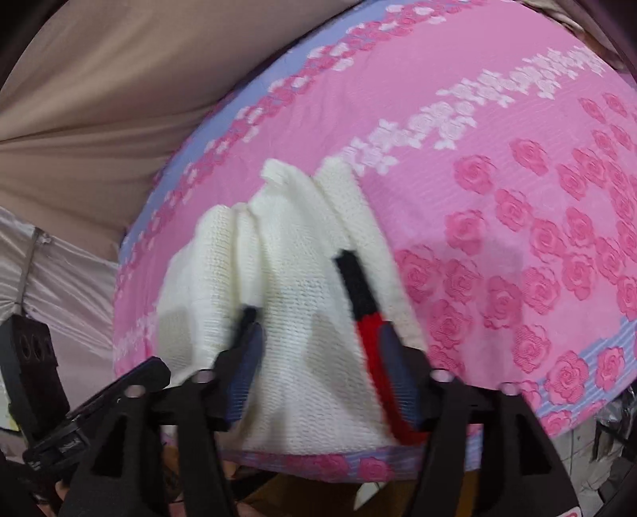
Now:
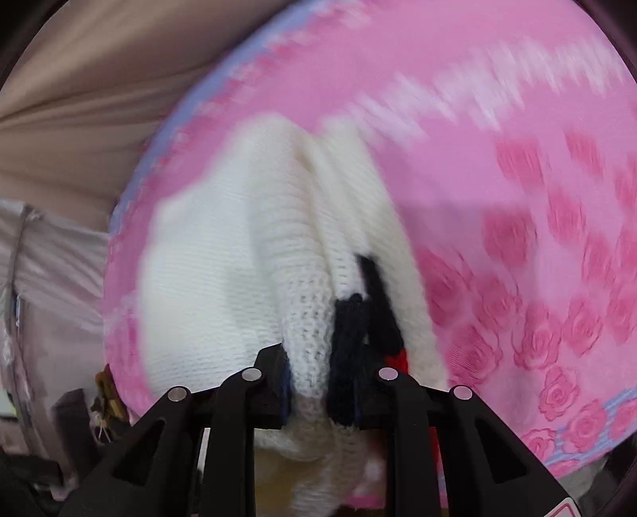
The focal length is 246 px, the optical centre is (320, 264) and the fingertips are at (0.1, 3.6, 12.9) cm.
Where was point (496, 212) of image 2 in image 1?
[455, 214]
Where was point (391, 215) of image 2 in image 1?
[372, 224]
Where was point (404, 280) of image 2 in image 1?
[386, 267]
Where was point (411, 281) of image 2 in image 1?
[390, 271]
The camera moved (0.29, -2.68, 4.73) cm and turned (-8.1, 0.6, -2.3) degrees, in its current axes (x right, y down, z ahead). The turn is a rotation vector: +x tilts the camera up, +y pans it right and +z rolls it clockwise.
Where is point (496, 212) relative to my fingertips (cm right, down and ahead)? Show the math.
Same point in image 1: (455, 214)
Lens distortion: too large to triangulate
Depth ≈ 11.0 cm
Right of the camera ≈ 9.9 cm
Down from the camera ≈ -2.9 cm
Offset = (right, down, depth) - fingertips = (9.9, -2.9, 11.0) - (0.1, 3.6, 12.9) = (9.8, -6.5, -1.9) cm
Between the fingers? no
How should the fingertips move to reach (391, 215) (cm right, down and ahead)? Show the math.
Same point in image 1: (372, 224)
Lens distortion: small
With the camera's turn undone = (372, 224) rotated by (8.1, -0.6, 2.3) degrees = (373, 190)
Parallax in y = 190 - 215 = -25 px
Pixels from centre = 190 - 264 = -74 px
Depth = (focal length × move down - pixels from centre × move ahead) / parallax = (246 × (-2.68) - (-74) × 4.73) / (-25) = (-659.28 - (-350.02)) / (-25) = -309.26 / (-25) = 12.4 cm
Right of the camera ≈ 3.8 cm
Down from the camera ≈ -2.6 cm
Offset = (right, down, depth) - fingertips = (3.8, -2.6, 12.4) - (0.1, 3.6, 12.9) = (3.7, -6.2, -0.5) cm
Between the fingers? no
